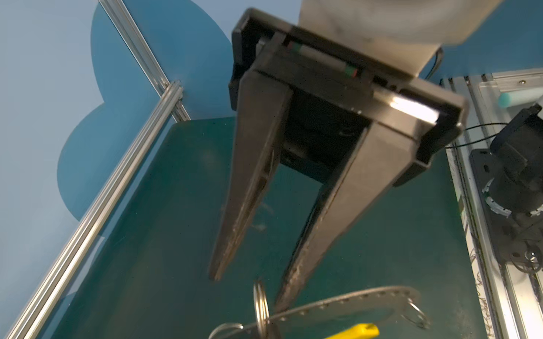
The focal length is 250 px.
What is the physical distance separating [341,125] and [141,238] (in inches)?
21.80

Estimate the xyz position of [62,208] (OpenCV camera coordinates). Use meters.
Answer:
(-0.422, 0.073, 0.481)

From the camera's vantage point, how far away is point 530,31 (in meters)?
0.522

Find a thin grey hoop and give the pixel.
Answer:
(339, 303)

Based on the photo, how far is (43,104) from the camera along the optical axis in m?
0.466

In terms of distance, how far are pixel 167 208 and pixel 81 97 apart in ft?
0.921

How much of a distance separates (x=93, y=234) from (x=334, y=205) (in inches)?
21.82

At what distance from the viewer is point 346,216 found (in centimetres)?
10.4

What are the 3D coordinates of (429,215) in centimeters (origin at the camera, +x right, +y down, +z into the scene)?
(26.5, 7.4, 42.2)

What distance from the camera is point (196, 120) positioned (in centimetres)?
77.0

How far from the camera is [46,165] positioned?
1.516ft

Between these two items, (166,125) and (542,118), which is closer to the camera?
(542,118)

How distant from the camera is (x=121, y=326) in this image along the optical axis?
420 mm

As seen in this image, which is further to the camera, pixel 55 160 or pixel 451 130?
pixel 55 160

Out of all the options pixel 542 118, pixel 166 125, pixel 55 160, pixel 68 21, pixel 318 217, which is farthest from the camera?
pixel 166 125

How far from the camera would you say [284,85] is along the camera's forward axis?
114 millimetres

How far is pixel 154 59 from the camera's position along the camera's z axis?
0.682 m

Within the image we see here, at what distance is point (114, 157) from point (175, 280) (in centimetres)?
33.1
